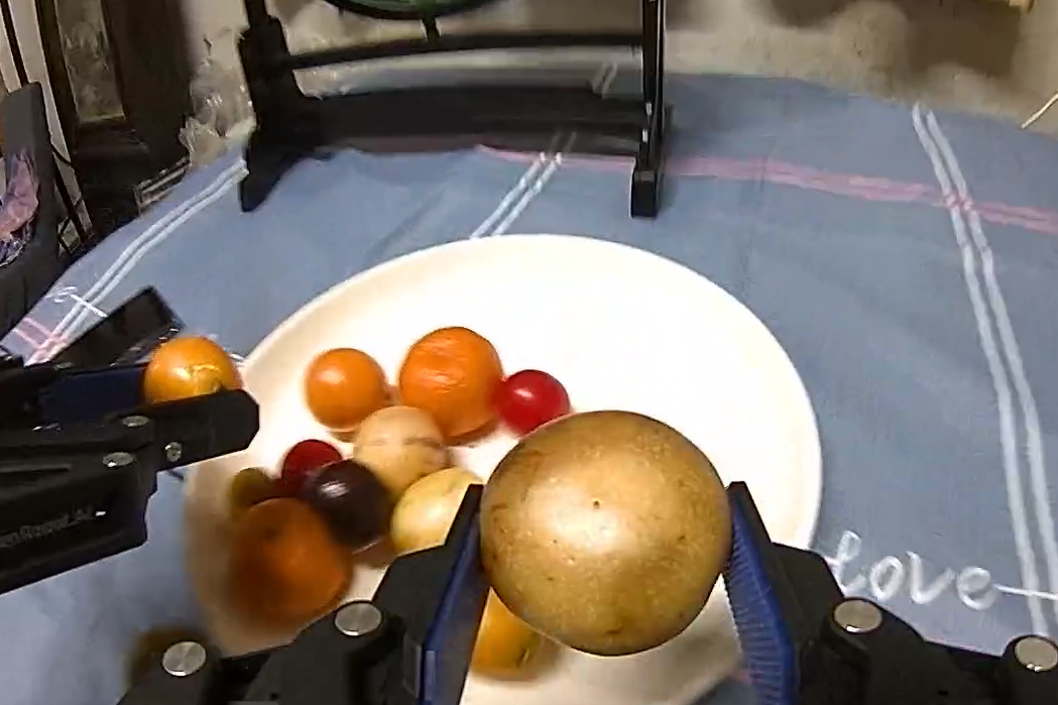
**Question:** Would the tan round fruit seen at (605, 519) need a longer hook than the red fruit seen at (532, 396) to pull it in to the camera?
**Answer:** no

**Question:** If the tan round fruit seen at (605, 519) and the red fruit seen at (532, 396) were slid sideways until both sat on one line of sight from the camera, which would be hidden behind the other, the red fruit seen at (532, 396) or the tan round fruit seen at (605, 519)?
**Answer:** the red fruit

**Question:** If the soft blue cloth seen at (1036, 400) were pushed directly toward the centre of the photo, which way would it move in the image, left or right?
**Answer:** left

